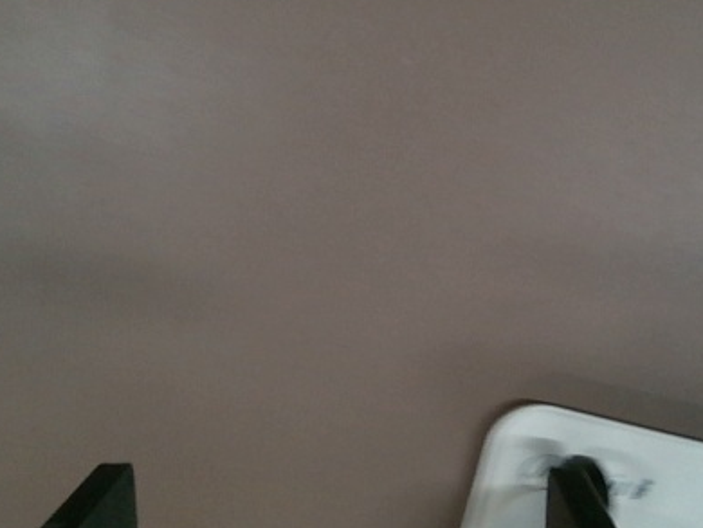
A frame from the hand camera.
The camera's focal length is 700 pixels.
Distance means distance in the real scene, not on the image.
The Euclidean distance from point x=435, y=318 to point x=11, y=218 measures 28.4 cm.
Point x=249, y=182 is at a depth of 45.3 cm.
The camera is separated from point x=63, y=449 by 48.3 cm.
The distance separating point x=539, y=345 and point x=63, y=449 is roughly 32.7 cm.
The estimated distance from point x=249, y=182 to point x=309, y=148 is 4.4 cm.
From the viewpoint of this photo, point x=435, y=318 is 45.8 cm away.
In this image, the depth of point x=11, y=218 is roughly 46.4 cm.
